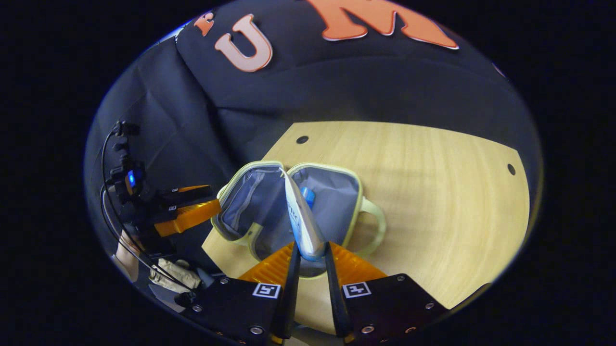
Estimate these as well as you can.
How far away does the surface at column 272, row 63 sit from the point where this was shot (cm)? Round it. 38 cm
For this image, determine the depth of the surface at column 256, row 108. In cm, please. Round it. 63 cm
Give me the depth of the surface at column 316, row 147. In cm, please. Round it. 58 cm
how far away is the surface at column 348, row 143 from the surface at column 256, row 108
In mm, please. 454 mm
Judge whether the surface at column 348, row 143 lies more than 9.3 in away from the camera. yes
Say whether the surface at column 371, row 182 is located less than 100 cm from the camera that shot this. yes
